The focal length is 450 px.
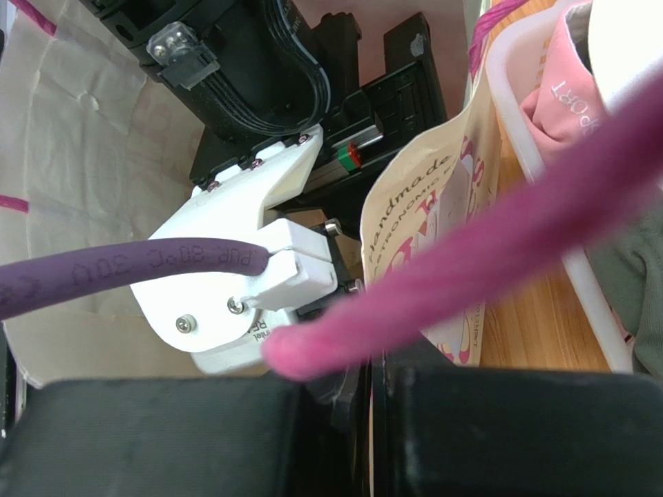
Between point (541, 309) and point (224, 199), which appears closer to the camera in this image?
point (224, 199)

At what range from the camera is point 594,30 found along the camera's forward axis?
9.73 inches

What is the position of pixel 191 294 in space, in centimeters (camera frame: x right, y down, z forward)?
(-4.0, 1.3, 13.3)

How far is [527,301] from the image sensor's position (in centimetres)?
34.7

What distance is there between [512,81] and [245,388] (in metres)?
0.313

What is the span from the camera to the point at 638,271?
0.714 ft

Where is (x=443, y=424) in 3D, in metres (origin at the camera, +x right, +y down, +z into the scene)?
(0.008, 0.013, 0.031)

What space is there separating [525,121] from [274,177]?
0.205 m

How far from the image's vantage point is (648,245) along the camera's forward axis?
216 mm

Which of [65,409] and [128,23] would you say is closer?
[65,409]

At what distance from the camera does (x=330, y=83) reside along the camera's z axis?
159mm

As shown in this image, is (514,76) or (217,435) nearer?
(217,435)

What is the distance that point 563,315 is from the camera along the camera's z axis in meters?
0.340

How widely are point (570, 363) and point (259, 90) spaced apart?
0.310 meters

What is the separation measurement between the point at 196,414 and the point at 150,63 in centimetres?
15.4

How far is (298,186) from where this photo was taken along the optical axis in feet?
0.497

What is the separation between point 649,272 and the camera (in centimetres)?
20.9
